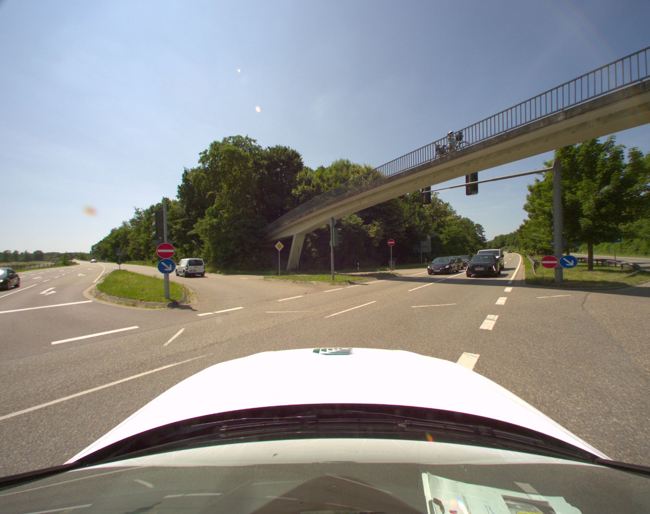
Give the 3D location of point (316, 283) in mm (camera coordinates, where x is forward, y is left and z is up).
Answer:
(15575, 828, -1762)

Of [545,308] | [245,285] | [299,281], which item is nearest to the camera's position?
[545,308]

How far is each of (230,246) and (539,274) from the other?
2946 cm

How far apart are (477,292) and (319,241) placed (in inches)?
1025

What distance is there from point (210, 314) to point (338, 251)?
23123 millimetres

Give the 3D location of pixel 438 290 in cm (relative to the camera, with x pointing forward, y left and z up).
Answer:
(1069, -481, -152)

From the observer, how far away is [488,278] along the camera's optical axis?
14526 millimetres

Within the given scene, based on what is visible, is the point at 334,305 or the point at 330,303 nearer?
the point at 334,305

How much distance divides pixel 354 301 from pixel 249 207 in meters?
28.9

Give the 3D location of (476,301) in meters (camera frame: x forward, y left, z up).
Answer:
(7.82, -4.73, -1.44)

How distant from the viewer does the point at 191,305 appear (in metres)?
8.94

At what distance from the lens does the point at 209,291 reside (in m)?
12.9

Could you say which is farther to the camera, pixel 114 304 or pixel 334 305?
pixel 114 304

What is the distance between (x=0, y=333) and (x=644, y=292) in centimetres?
1912

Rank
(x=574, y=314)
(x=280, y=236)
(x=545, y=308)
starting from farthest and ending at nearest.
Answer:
(x=280, y=236) > (x=545, y=308) > (x=574, y=314)

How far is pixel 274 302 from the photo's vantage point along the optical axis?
921cm

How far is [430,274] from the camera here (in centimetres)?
2064

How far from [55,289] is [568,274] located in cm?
3065

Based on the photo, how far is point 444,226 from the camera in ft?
214

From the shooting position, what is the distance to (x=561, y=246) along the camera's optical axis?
2408cm

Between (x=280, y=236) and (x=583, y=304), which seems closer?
(x=583, y=304)

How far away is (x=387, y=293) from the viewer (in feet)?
35.1

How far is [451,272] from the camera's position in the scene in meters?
19.6
